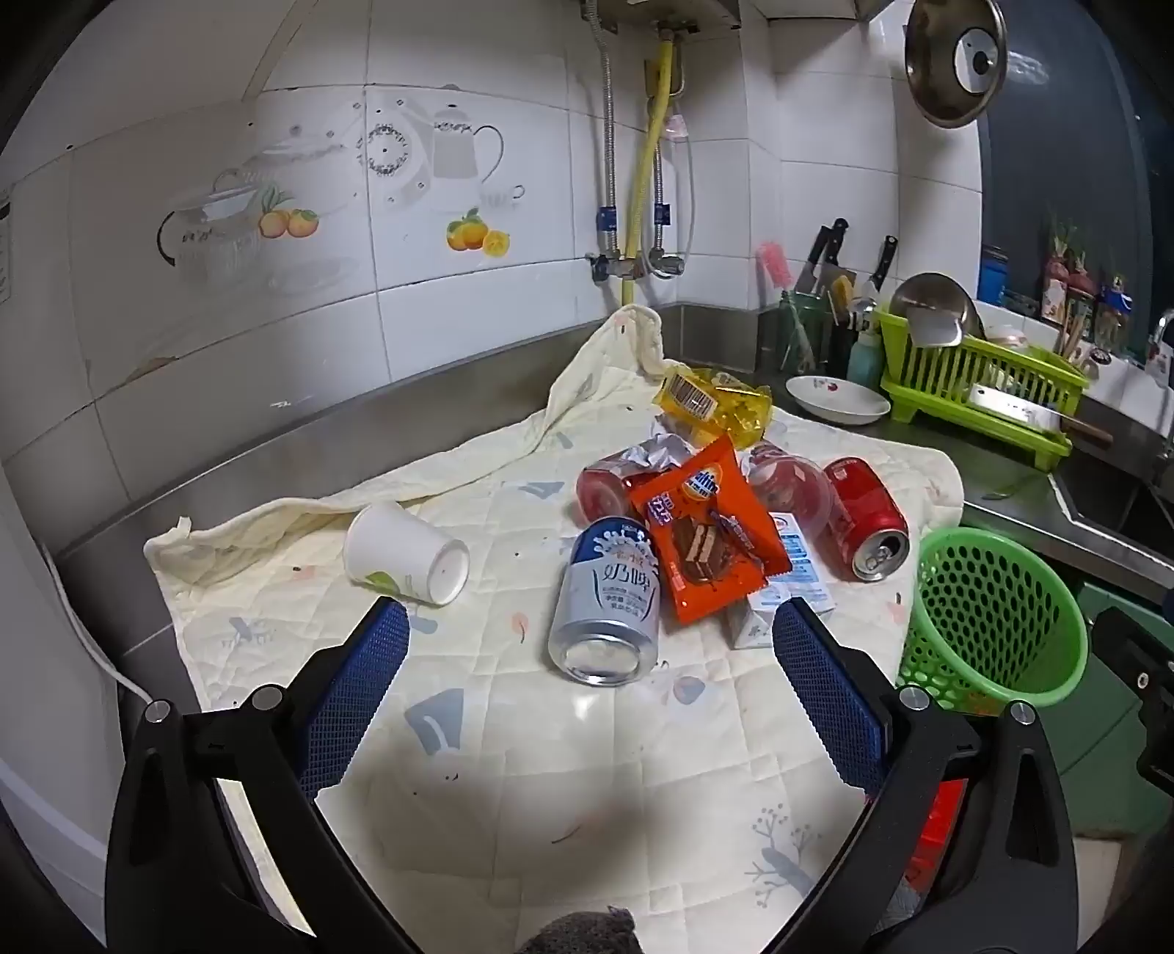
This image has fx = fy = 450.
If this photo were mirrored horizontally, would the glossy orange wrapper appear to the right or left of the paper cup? Left.
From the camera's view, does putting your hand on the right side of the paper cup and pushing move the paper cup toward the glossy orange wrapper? No.
